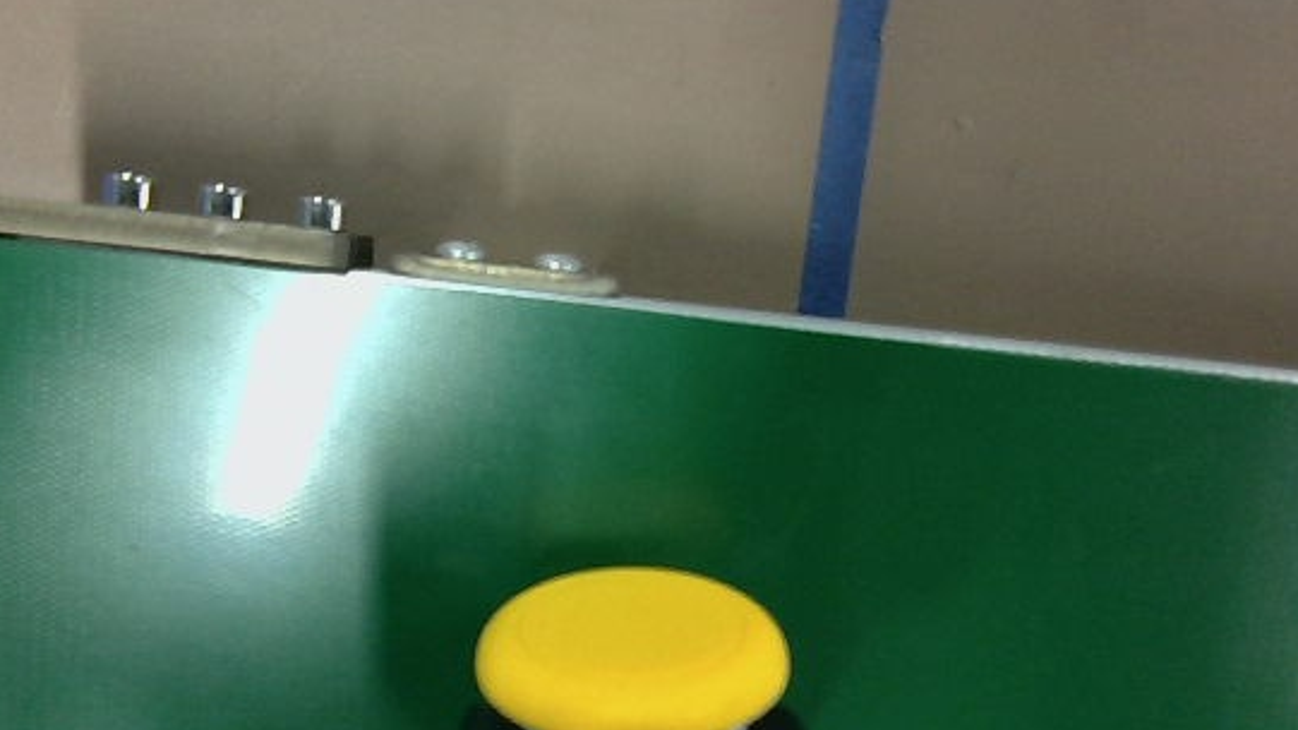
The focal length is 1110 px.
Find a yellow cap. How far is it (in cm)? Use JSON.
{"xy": [627, 663], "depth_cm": 14.4}
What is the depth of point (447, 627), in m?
0.17
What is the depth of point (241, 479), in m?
0.17
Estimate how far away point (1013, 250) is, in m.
0.23
